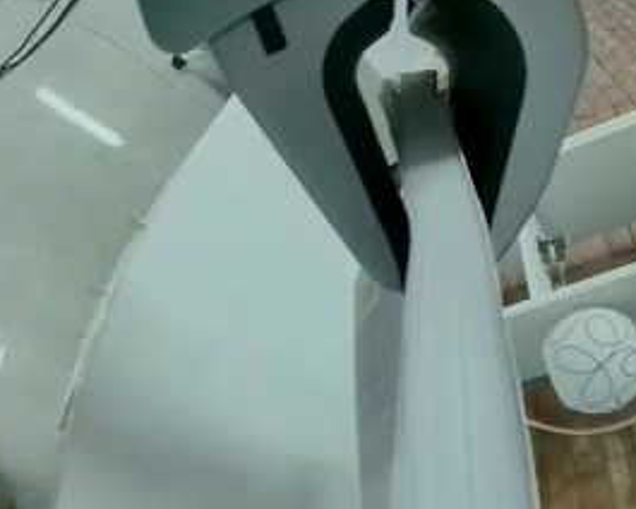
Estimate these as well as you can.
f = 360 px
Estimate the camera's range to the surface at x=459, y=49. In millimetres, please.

The surface at x=459, y=49 sits about 116 millimetres away.

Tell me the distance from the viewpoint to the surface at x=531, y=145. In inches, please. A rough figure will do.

Around 4 inches.

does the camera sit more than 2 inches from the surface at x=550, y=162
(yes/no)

Yes

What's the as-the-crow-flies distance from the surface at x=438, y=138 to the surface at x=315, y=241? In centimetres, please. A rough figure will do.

Approximately 45 centimetres.

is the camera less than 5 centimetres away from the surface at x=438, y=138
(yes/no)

No

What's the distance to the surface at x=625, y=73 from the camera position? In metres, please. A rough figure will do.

I'd estimate 0.90 metres.

